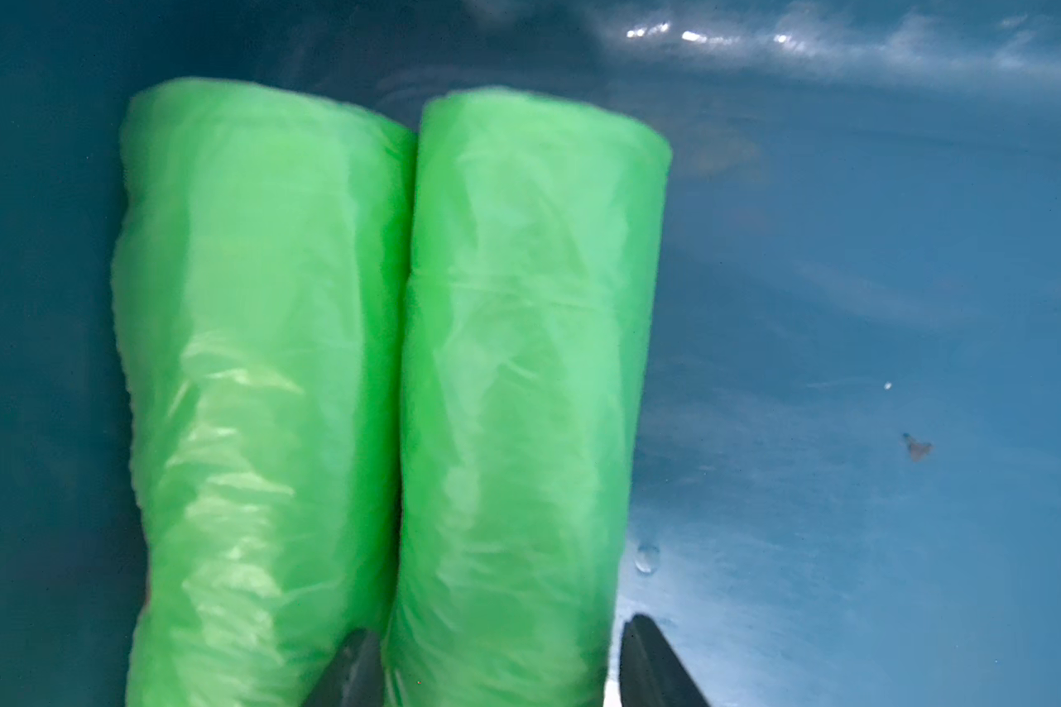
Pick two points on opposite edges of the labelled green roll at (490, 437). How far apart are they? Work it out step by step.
Actual size ≈ 3.4 cm
Edge pixels: (402, 430), (632, 449)
Apparent size = √((632 − 402)² + (449 − 430)²) = 231 px
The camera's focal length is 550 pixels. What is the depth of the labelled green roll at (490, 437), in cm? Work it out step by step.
Distance = focal length × actual size / apparent size = 550 × 3.4 / 231 = 8.1 cm
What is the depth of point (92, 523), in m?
0.09
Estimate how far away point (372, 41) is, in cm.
11.0
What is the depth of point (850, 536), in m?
0.12
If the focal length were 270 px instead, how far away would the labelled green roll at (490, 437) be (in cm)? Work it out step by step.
Distance = focal length × actual size / apparent size = 270 × 3.4 / 231 = 4.0 cm
